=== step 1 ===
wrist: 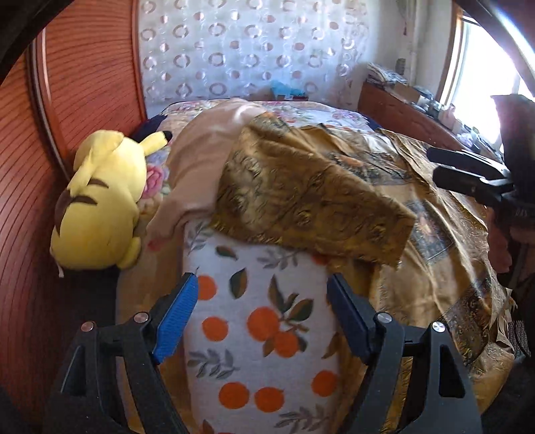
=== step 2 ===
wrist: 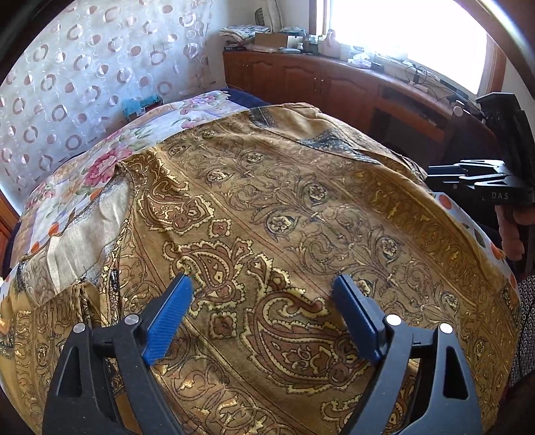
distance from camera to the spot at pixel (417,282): 4 inches
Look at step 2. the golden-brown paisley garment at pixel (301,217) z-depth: 6 inches
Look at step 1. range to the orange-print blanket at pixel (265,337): 5 inches
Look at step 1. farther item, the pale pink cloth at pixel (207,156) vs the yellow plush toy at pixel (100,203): the yellow plush toy
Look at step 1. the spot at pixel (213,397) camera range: 4 inches
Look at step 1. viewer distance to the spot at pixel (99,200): 12 inches
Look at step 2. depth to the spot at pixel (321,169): 7 inches
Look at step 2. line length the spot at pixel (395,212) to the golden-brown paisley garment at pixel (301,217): 3 inches
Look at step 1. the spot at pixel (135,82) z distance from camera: 29 inches
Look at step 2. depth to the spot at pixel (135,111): 49 inches
